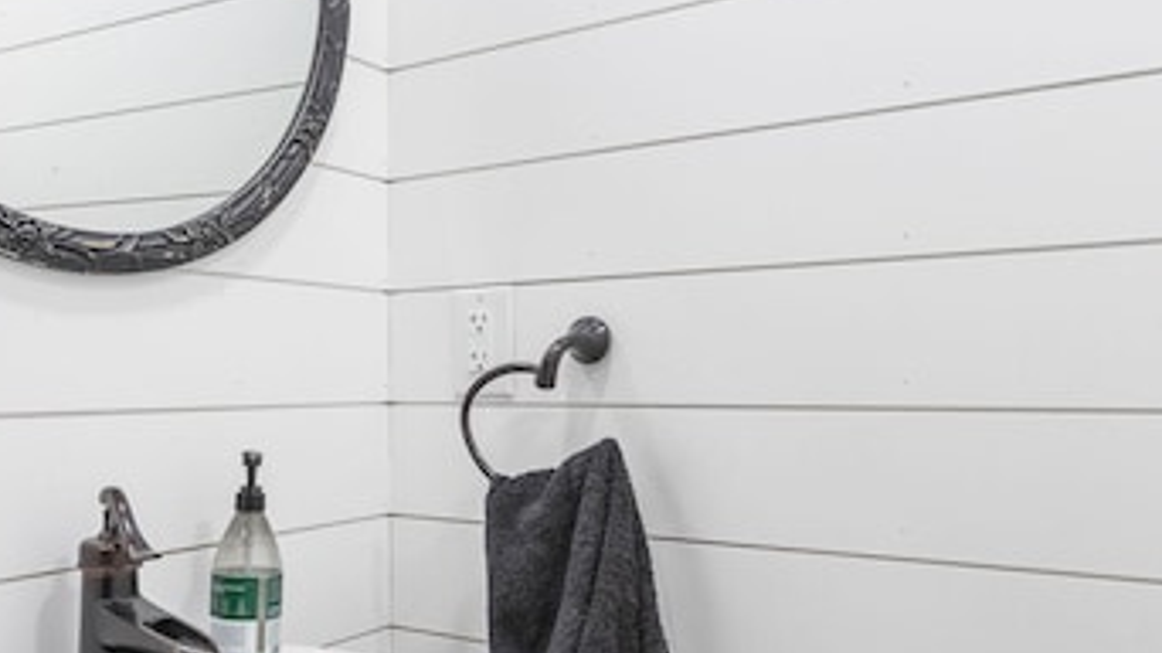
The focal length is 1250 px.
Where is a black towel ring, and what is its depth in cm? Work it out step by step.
Location: (541, 372)
Opposite edges: (463, 433), (599, 321)
Size in pixels = √((599 − 463)² + (433 − 321)²) = 176 px
True size ≈ 15.6 cm
Distance = focal length × true size / size in pixels = 1250 × 15.6 / 176 = 110.8 cm
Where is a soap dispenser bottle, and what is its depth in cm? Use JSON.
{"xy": [246, 583], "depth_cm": 99.9}
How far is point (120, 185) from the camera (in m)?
1.00
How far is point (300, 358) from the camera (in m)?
1.17
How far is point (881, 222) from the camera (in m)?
0.97
